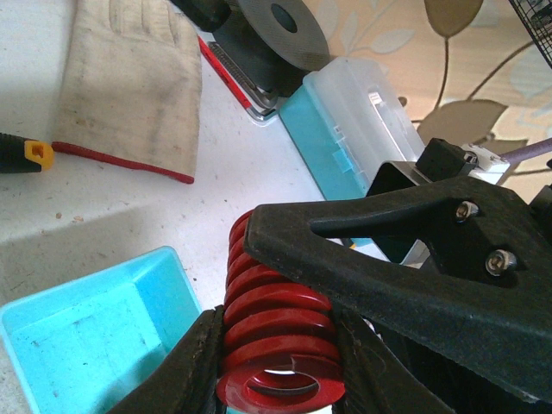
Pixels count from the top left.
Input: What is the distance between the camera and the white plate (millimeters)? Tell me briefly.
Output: I'd need a view that shows the white plate, and this one doesn't.
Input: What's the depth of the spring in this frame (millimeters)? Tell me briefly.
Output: It's 85 millimeters away.
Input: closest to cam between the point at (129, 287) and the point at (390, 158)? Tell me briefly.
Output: The point at (129, 287), it seems.
